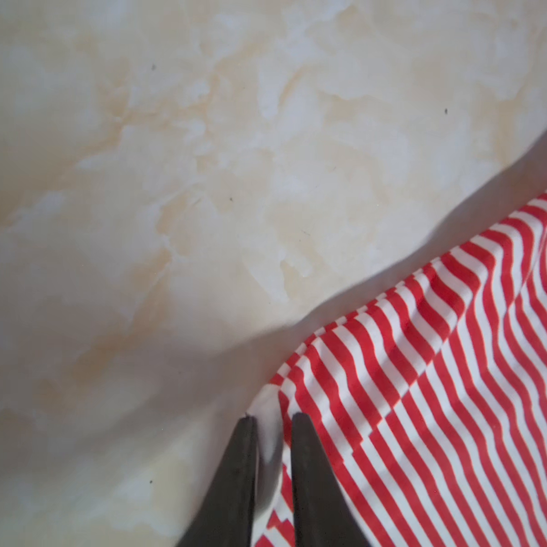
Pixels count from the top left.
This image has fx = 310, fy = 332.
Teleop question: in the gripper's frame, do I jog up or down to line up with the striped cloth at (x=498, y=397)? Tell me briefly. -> Move the gripper down.
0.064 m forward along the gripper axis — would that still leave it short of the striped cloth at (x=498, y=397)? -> no
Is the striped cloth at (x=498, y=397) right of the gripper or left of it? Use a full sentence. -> Aligning the TCP with the striped cloth at (x=498, y=397) requires a shift to the right.
